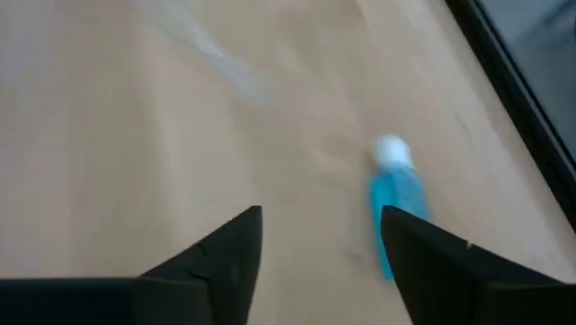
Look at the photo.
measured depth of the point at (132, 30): 8 inches
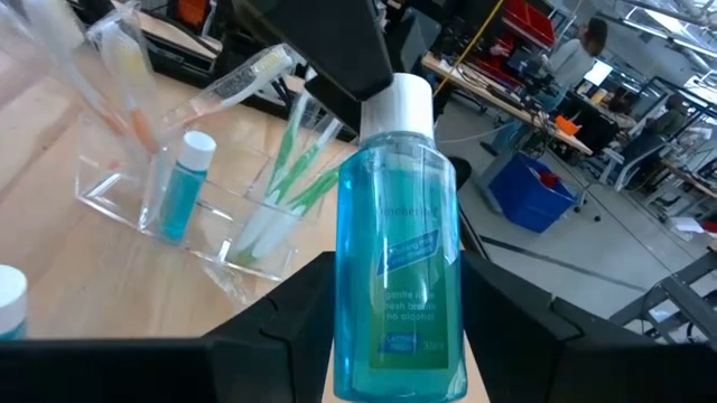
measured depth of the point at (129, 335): 9 inches
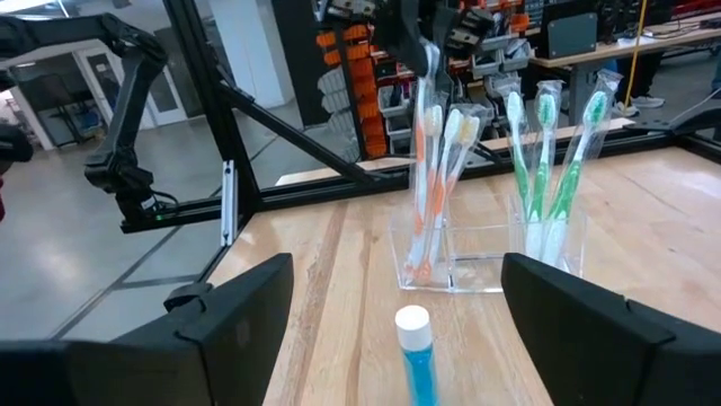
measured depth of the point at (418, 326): 9 inches
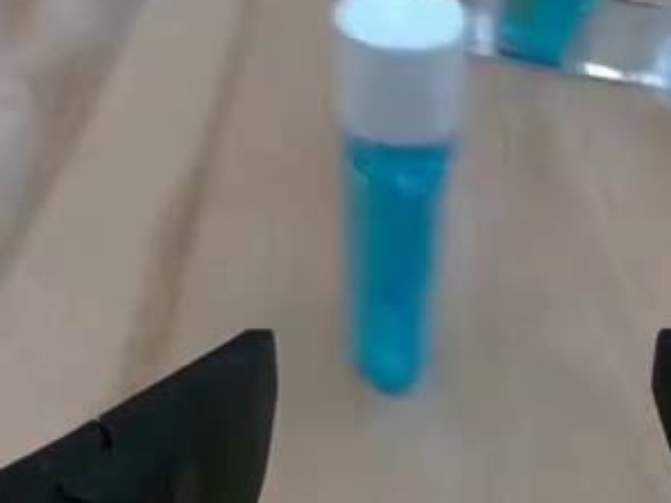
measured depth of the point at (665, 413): 4 inches
